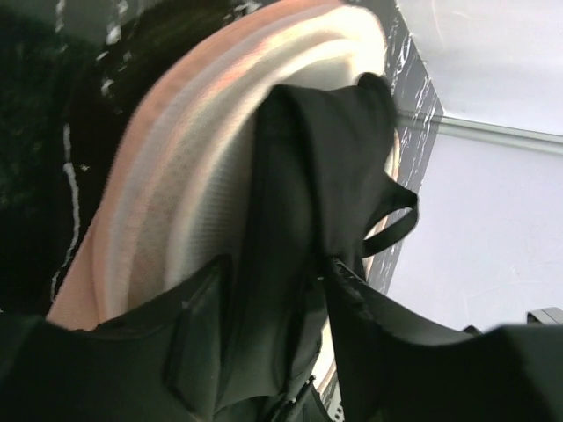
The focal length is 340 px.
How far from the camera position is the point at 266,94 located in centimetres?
11.0

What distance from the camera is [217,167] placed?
0.104 metres

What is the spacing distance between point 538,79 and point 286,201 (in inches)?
15.02

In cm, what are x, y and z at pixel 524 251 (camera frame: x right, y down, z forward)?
(47.0, 7.1, 65.9)

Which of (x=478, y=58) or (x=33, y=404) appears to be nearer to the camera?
(x=33, y=404)

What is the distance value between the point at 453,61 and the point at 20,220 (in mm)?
406

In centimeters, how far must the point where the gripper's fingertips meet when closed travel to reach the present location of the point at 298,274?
1.7

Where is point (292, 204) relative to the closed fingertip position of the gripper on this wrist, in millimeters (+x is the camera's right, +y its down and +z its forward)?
(5, -23, -28)

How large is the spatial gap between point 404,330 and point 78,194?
9.1cm

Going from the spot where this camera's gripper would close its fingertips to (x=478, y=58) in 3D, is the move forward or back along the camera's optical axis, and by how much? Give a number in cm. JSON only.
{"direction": "forward", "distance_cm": 18.8}

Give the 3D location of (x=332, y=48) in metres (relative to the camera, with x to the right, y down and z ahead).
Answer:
(0.019, -0.064, 0.131)

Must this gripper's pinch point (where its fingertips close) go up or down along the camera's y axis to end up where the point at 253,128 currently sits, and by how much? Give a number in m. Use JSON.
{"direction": "up", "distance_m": 0.047}

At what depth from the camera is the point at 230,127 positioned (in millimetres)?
101

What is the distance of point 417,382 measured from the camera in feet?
0.178

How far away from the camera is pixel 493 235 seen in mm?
682

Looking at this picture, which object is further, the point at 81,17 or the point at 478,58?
the point at 478,58

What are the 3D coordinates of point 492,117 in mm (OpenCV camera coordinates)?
(366, -169, 593)

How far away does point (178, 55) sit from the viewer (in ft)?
0.360

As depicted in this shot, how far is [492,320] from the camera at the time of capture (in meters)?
0.697

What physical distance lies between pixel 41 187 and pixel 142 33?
0.167ft

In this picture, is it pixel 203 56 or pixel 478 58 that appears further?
pixel 478 58

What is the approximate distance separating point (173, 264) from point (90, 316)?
29 mm

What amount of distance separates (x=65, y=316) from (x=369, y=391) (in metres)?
0.086

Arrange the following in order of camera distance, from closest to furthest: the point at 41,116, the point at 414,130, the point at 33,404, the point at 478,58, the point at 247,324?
the point at 33,404 < the point at 41,116 < the point at 247,324 < the point at 478,58 < the point at 414,130

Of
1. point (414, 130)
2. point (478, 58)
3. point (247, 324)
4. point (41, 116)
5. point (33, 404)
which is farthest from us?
point (414, 130)

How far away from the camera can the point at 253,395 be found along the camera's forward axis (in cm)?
14.9

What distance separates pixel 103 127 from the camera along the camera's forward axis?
0.315ft
